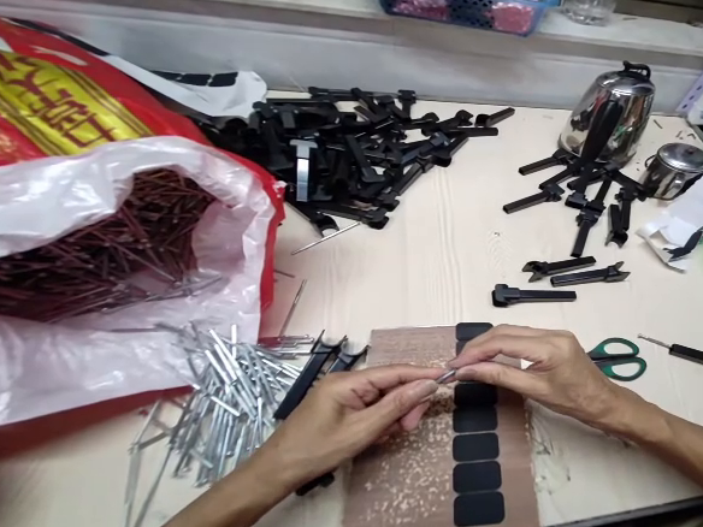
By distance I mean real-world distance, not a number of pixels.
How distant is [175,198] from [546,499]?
550 millimetres

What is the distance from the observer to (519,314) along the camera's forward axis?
411 mm

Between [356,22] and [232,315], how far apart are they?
0.592 meters

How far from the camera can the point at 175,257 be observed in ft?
1.722

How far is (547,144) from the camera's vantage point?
0.602 metres

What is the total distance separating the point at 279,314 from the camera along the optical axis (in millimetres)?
470

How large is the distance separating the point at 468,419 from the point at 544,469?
0.299 ft

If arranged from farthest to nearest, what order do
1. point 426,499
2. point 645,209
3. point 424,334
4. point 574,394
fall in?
point 645,209, point 424,334, point 426,499, point 574,394

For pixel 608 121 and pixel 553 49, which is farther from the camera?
pixel 553 49

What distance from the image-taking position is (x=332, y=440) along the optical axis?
0.256 meters

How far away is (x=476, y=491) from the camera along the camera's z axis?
306 mm

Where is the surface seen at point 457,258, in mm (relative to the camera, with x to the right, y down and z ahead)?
(125, -9, 477)

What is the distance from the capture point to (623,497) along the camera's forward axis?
28.4cm

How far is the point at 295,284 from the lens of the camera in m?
0.493

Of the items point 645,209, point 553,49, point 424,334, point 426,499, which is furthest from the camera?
point 553,49

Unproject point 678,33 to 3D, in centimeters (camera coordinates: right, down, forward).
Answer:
(55.2, -55.9, 53.0)

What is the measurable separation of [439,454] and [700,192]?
0.559 meters

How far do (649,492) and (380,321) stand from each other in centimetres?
33.6

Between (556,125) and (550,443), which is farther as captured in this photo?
(556,125)

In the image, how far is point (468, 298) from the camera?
1.434 feet

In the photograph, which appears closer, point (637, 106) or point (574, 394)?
point (574, 394)

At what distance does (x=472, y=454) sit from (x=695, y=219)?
503 millimetres

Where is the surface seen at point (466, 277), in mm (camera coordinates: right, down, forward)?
(131, 23, 455)
